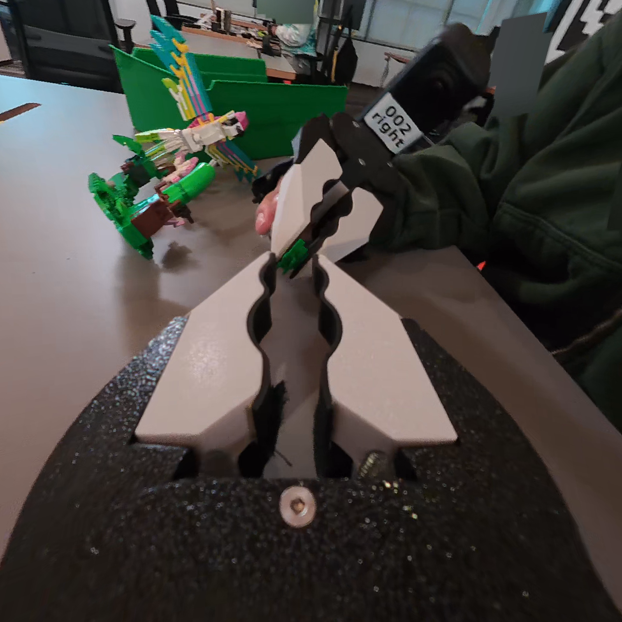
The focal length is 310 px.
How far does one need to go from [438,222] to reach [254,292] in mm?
295

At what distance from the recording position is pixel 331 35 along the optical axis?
2.522 meters

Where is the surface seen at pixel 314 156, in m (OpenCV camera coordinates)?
(0.002, -0.096, 0.187)

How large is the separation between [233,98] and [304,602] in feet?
1.462

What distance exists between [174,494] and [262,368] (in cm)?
3.3

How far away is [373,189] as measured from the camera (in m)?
0.222

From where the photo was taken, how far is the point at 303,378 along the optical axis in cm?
20.1

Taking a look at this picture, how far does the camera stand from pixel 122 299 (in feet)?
0.707

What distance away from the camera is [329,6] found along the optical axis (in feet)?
7.101

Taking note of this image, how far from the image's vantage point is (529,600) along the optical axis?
4.6 cm

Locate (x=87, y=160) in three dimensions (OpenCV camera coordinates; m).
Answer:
(-0.274, -0.185, 0.355)

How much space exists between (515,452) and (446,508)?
2.3 centimetres

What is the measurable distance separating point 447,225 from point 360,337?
309 millimetres

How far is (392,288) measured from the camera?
0.943 ft

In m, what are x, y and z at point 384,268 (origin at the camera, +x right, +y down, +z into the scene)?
(0.071, -0.043, 0.309)

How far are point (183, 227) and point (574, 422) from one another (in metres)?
0.341

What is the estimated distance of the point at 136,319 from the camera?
0.206 meters

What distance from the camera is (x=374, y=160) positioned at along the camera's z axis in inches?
9.02
